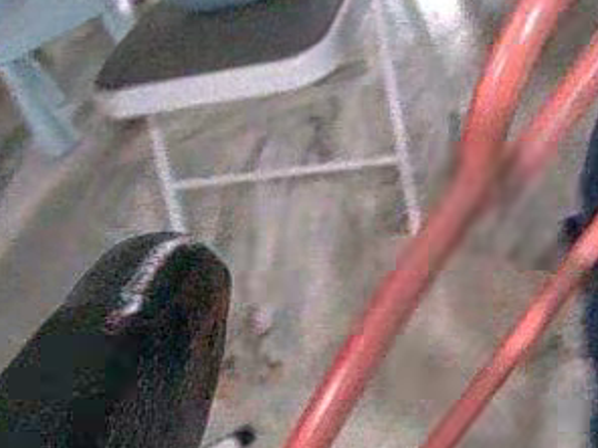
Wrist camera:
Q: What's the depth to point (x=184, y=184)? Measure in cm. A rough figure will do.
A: 135 cm
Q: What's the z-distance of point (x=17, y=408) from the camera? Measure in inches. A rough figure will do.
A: 3 in
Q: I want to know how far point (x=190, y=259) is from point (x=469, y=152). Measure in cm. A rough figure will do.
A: 9 cm
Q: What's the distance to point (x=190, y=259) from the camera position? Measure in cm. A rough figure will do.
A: 9 cm
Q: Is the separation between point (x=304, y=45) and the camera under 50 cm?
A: no
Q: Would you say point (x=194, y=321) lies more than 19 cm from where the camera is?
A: no
